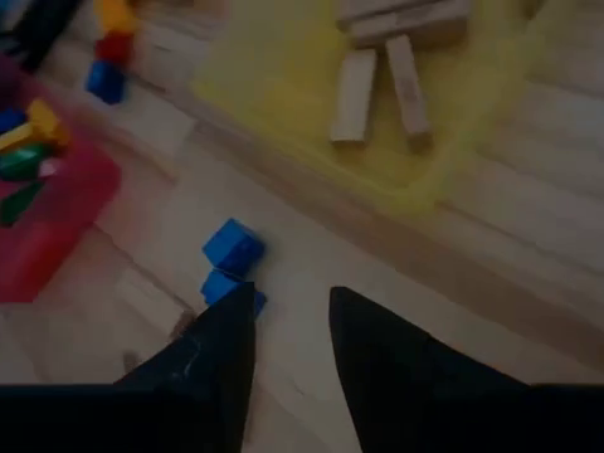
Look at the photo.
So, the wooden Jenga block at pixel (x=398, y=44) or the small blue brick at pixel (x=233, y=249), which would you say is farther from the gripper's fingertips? wooden Jenga block
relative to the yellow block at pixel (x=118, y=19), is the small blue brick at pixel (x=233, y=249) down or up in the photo down
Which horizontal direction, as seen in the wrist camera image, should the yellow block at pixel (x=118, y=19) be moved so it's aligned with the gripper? right
